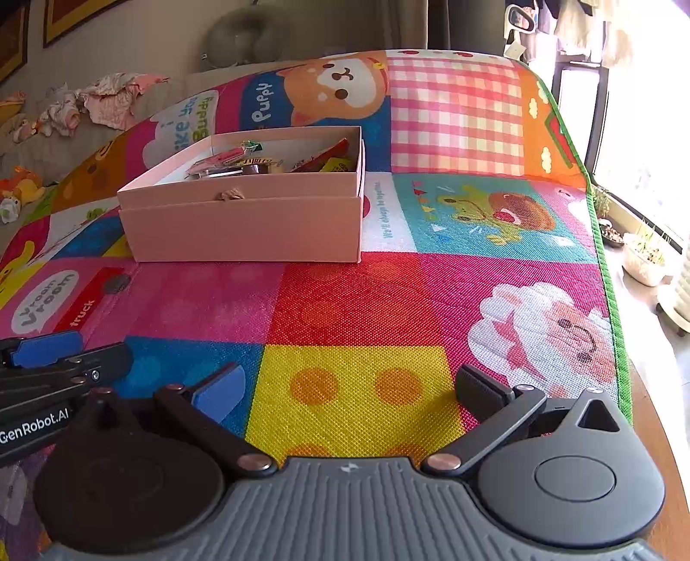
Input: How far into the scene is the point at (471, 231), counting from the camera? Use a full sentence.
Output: In camera coordinates, the point at (471, 231) has a depth of 11.1 in.
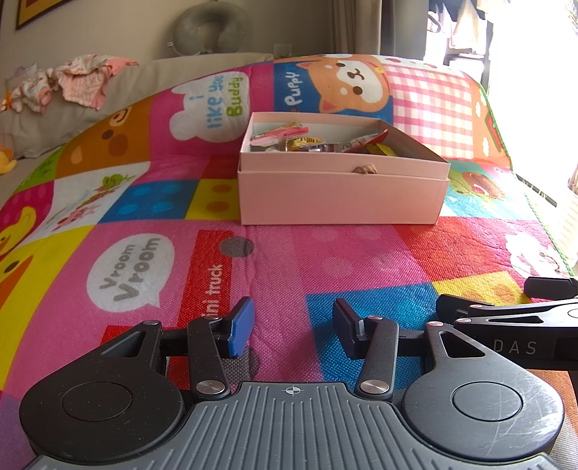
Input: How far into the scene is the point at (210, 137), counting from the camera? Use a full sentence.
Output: In camera coordinates, the point at (210, 137) has a depth of 15.4 in.
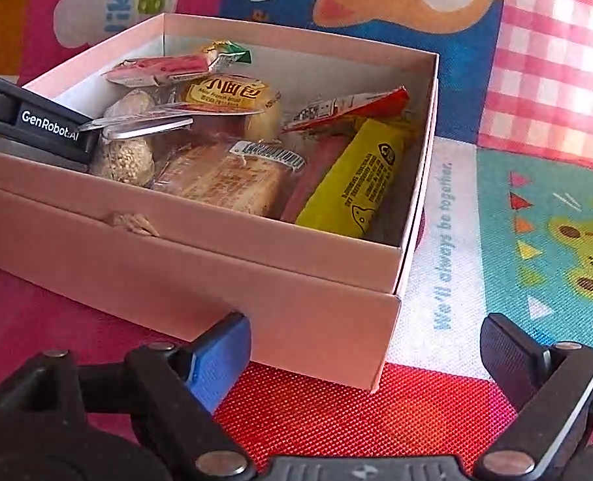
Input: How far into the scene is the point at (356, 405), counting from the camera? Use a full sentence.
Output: In camera coordinates, the point at (356, 405) has a depth of 6.8 in.
